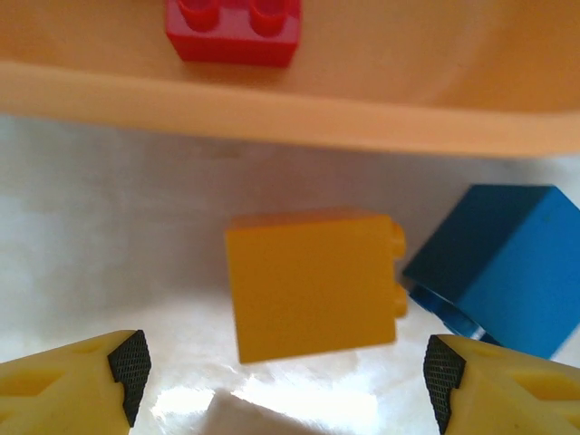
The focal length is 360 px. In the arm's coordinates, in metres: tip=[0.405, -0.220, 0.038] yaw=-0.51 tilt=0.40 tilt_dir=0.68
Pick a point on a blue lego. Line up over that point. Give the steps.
Blue lego: at (507, 263)
Spot straight below the gripper: (287, 350)
Offset right in the image ~ 0.053 m
Offset up in the image ~ 0.025 m
Image right, in the arm's axes = (cos(yaw), sin(yaw)) = (cos(-0.51), sin(-0.51)) = (0.873, -0.488)
Image up, in the arm's axes = (-sin(yaw), cos(yaw)) = (0.488, 0.873)
Move = offset right * image right + offset up * image up = 0.053 * (0.873, -0.488) + 0.025 * (0.488, 0.873) = (0.058, -0.004) m
New position = tip + move = (0.405, -0.220) + (0.058, -0.004) = (0.463, -0.224) m
Length of the move = sqrt(0.058**2 + (-0.004)**2) = 0.058 m
Lined up already (within 0.02 m)? 0.058 >= 0.02, so no
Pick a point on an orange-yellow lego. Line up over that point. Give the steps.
Orange-yellow lego: at (313, 285)
Spot straight below the gripper: (287, 350)
Offset right in the image ~ 0.004 m
Offset up in the image ~ 0.020 m
Image right, in the arm's axes = (cos(yaw), sin(yaw)) = (cos(-0.51), sin(-0.51)) = (0.873, -0.488)
Image up, in the arm's axes = (-sin(yaw), cos(yaw)) = (0.488, 0.873)
Move = offset right * image right + offset up * image up = 0.004 * (0.873, -0.488) + 0.020 * (0.488, 0.873) = (0.013, 0.016) m
New position = tip + move = (0.405, -0.220) + (0.013, 0.016) = (0.418, -0.204) m
Length of the move = sqrt(0.013**2 + 0.016**2) = 0.021 m
Lined up already (within 0.02 m)? 0.021 >= 0.02, so no
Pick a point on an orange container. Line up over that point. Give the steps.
Orange container: at (272, 109)
Spot straight below the gripper: (287, 350)
Offset right in the image ~ -0.010 m
Offset up in the image ~ 0.052 m
Image right, in the arm's axes = (cos(yaw), sin(yaw)) = (cos(-0.51), sin(-0.51)) = (0.873, -0.488)
Image up, in the arm's axes = (-sin(yaw), cos(yaw)) = (0.488, 0.873)
Move = offset right * image right + offset up * image up = -0.010 * (0.873, -0.488) + 0.052 * (0.488, 0.873) = (0.017, 0.050) m
New position = tip + move = (0.405, -0.220) + (0.017, 0.050) = (0.422, -0.170) m
Length of the move = sqrt(0.017**2 + 0.050**2) = 0.053 m
Lined up already (within 0.02 m)? 0.053 >= 0.02, so no
